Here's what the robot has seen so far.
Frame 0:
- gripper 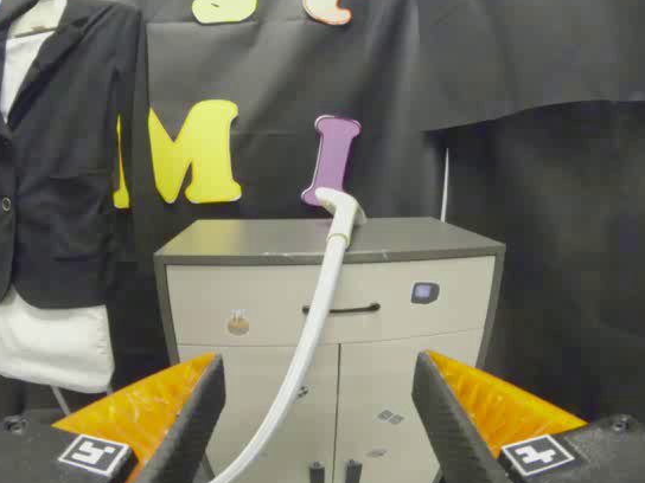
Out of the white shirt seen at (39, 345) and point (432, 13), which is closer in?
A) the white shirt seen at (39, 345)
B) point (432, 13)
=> A) the white shirt seen at (39, 345)
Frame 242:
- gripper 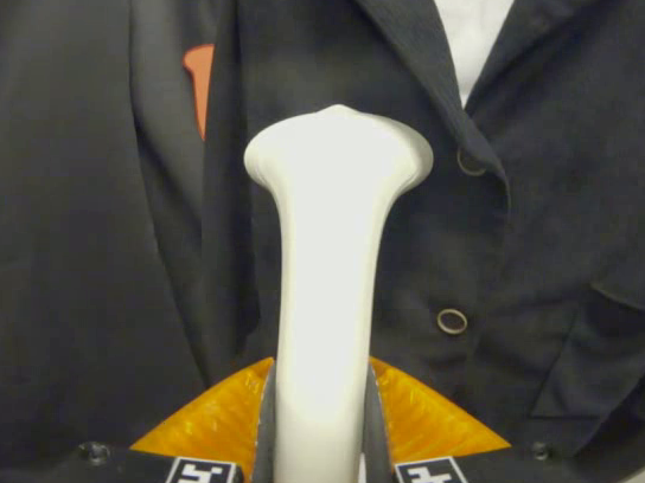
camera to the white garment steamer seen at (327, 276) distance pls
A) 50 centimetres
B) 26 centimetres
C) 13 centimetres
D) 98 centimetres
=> C) 13 centimetres
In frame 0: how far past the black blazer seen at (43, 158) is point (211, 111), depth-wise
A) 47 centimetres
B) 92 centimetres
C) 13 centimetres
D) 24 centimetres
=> A) 47 centimetres
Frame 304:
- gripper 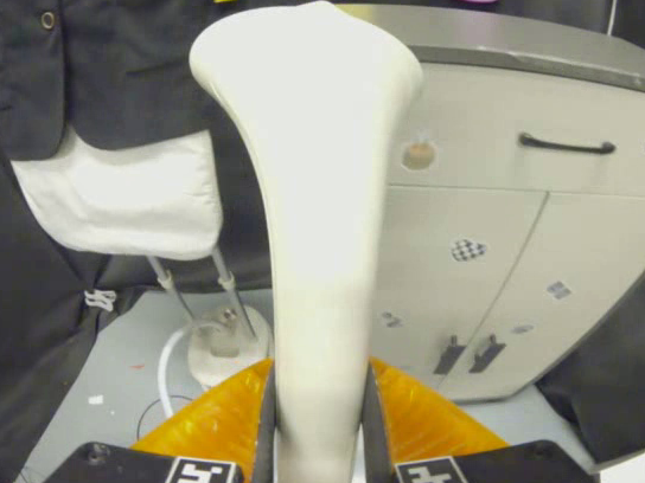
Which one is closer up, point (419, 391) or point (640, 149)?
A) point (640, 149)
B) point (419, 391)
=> B) point (419, 391)
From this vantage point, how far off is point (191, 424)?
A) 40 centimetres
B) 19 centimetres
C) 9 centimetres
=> C) 9 centimetres
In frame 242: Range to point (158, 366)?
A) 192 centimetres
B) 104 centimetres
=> B) 104 centimetres
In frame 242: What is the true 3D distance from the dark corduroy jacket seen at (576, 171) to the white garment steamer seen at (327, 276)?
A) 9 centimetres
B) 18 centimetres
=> B) 18 centimetres
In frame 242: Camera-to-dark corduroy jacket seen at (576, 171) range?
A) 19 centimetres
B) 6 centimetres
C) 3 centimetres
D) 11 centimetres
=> A) 19 centimetres
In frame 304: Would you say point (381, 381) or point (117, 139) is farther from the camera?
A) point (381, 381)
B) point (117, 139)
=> B) point (117, 139)
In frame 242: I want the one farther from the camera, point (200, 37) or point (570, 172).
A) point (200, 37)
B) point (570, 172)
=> A) point (200, 37)
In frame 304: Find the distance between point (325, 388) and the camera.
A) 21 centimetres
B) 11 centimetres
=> B) 11 centimetres
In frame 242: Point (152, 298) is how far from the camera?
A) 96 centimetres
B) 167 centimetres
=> A) 96 centimetres
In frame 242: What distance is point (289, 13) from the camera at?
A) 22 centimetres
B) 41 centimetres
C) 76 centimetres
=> A) 22 centimetres
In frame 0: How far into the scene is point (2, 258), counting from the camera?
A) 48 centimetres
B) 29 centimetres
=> A) 48 centimetres
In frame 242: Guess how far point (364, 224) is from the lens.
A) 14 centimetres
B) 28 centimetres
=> A) 14 centimetres
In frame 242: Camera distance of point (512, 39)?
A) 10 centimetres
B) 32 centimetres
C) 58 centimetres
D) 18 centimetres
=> D) 18 centimetres
